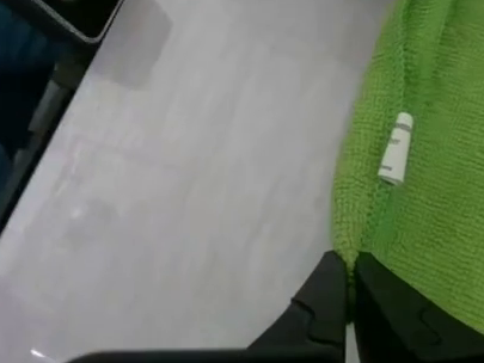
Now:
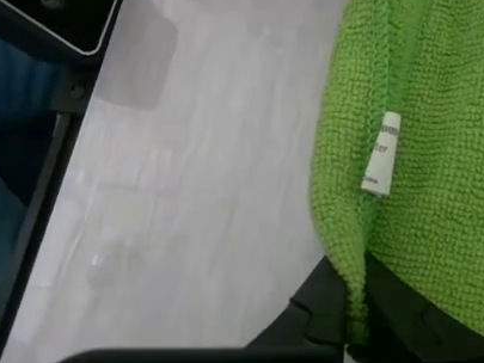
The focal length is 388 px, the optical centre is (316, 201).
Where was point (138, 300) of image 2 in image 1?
[104, 251]
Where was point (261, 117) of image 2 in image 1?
[230, 110]
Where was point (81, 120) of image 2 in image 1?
[74, 92]
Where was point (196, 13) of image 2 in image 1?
[188, 14]
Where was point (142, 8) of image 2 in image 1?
[143, 3]
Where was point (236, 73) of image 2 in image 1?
[215, 70]
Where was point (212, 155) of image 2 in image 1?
[185, 137]
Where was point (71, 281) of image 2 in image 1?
[47, 228]
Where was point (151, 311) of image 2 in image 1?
[114, 261]
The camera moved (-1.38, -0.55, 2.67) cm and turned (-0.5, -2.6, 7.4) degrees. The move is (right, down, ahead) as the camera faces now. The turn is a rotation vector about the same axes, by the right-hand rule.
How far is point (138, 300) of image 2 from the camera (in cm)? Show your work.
In image 1: (104, 251)
Lens distortion: small
Corrected for the turn = (104, 251) rotated by (0.5, 2.6, -7.4) degrees = (134, 272)
Disparity in y = 272 − 300 = -28 px
Pixels from centre = 272 − 201 = 71 px
Depth = (focal length × move down − pixels from centre × move ahead) / disparity = (388 × (-0.55) − 71 × 2.67) / (-28) = (-213.4 − 189.57) / (-28) = -402.97 / (-28) = 14.4 cm
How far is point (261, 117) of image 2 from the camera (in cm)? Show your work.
In image 1: (230, 110)
Lens distortion: small
Corrected for the turn = (230, 110) rotated by (0.5, 2.6, -7.4) degrees = (237, 118)
Disparity in x = 237 − 261 = -24 px
Pixels from centre = 237 − 316 = -79 px
Depth = (focal length × move right − pixels from centre × move ahead) / disparity = (388 × (-1.38) − (-79) × 2.67) / (-24) = (-535.44 − (-210.93)) / (-24) = -324.51 / (-24) = 13.5 cm
